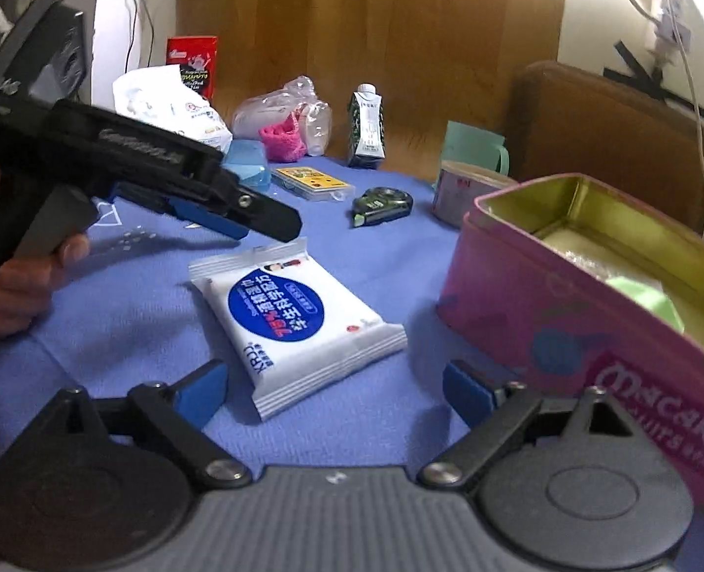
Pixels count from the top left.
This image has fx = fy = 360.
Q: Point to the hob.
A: Not found.
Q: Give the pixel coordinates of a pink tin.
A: (591, 321)
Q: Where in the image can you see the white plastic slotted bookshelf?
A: Not in this picture.
